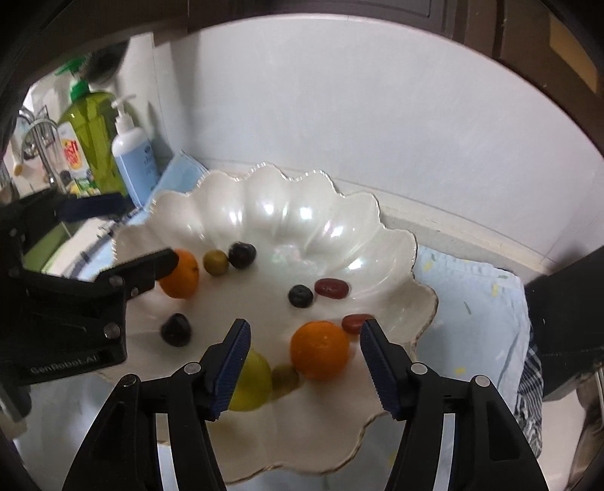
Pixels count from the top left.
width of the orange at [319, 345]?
4.2 cm.

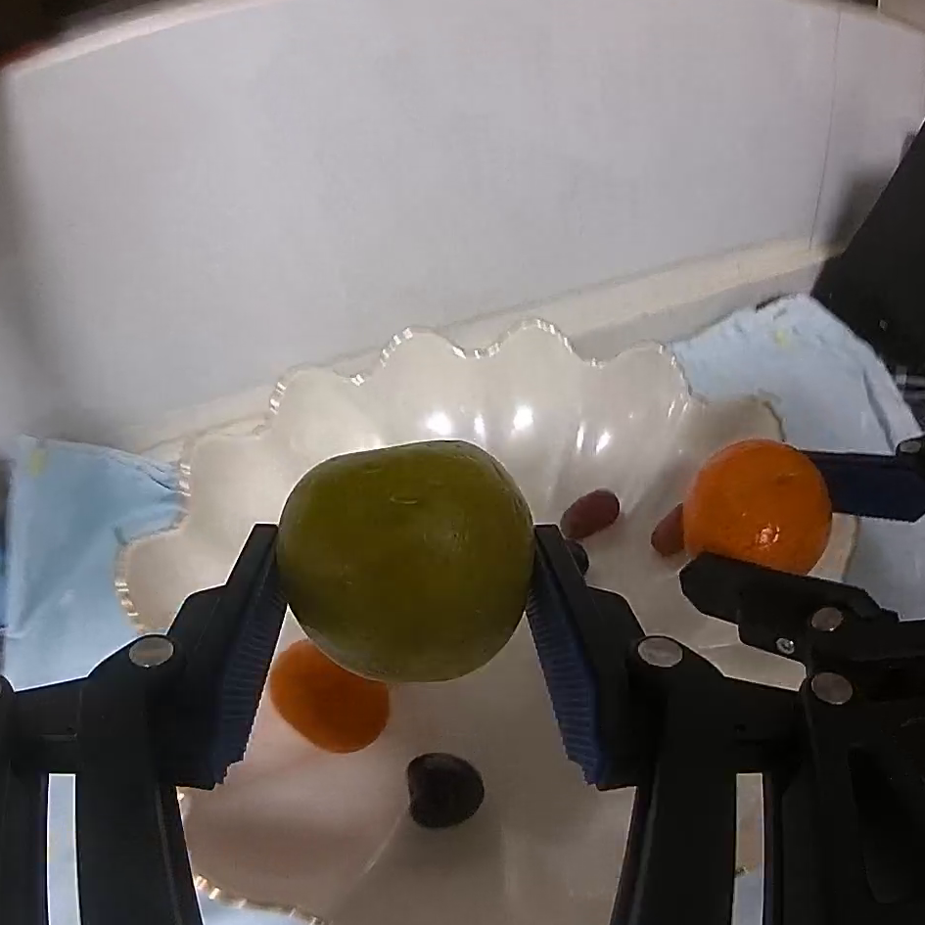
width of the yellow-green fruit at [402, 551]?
4.4 cm.

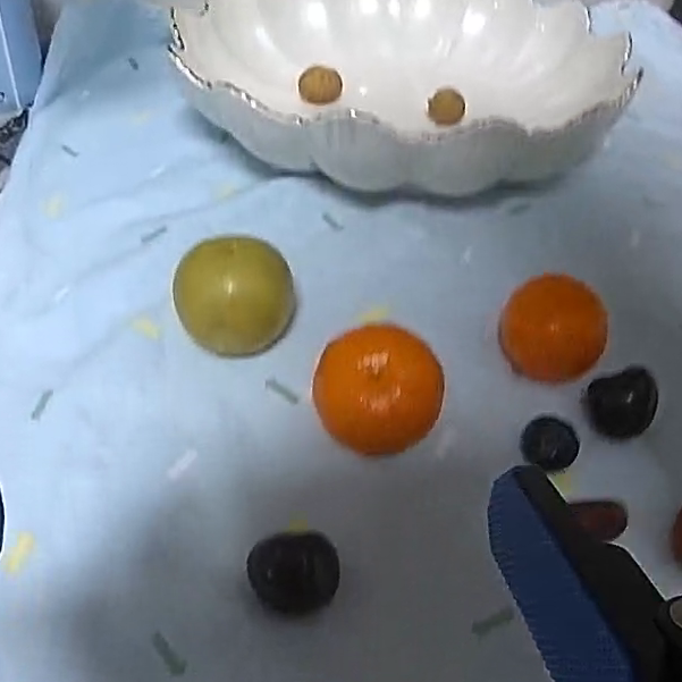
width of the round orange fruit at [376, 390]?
4.5 cm.

